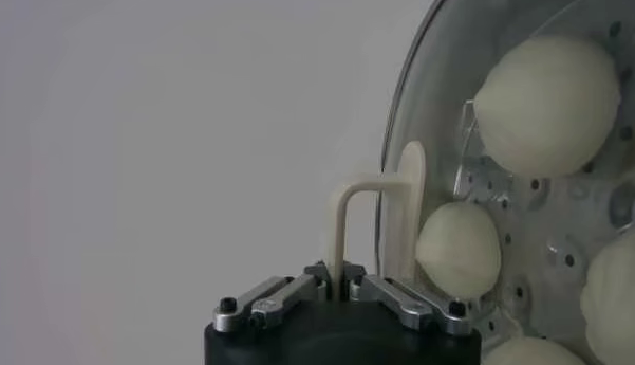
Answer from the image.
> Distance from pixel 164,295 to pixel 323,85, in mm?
It's about 367 millimeters.
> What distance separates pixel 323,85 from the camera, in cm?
Depth: 46.4 centimeters.
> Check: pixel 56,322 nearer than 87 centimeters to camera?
Yes.
